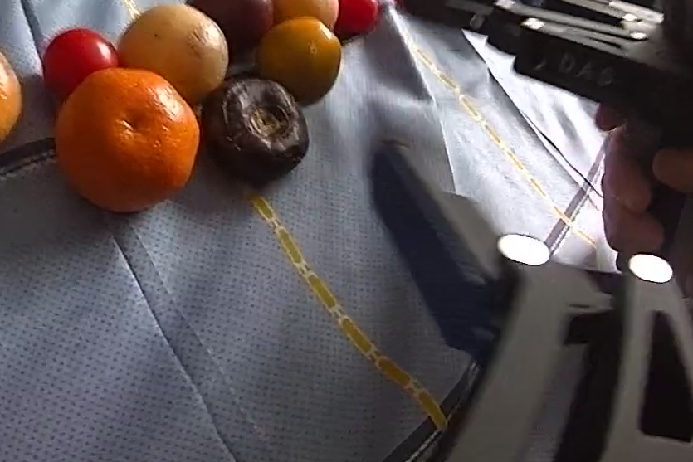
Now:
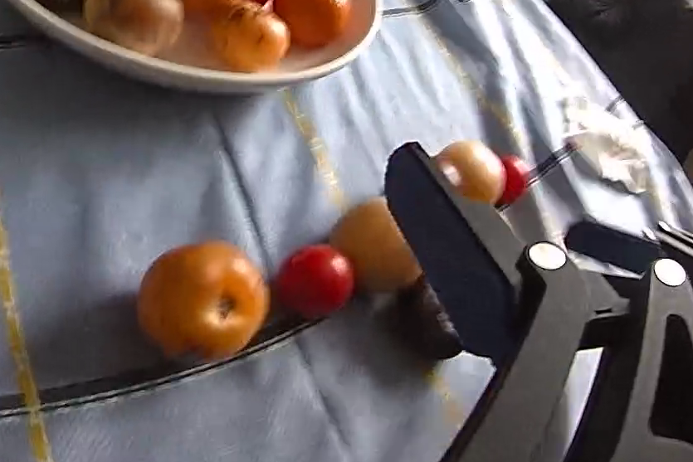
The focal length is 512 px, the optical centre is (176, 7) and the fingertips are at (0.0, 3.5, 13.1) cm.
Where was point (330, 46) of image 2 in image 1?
out of view
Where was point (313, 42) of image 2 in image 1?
out of view
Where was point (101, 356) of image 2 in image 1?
out of view
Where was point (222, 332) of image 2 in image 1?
out of view
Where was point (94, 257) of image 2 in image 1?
out of view
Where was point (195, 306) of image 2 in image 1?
out of view
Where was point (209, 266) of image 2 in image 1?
out of view
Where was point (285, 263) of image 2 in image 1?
[45, 55]
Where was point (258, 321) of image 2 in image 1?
[12, 112]
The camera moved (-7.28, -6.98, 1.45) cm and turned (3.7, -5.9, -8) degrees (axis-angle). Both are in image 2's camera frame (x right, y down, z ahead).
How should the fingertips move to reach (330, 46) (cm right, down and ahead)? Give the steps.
In image 1: out of view, so can't triangulate
Depth by eye ≈ 27.1 cm
Right of the camera ≈ 8.4 cm
Down from the camera ≈ 2.1 cm
Offset = (right, down, depth) − fingertips = (8.4, 2.1, 27.1) − (0.0, 3.5, 13.1) = (8.4, -1.4, 14.0) cm
Is that point where the fingertips would close? no
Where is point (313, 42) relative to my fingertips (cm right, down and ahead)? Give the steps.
In image 1: out of view, so can't triangulate
Depth by eye ≈ 27.3 cm
Right of the camera ≈ 7.5 cm
Down from the camera ≈ 1.9 cm
Offset = (right, down, depth) − fingertips = (7.5, 1.9, 27.3) − (0.0, 3.5, 13.1) = (7.5, -1.6, 14.2) cm
Is that point where the fingertips would close? no
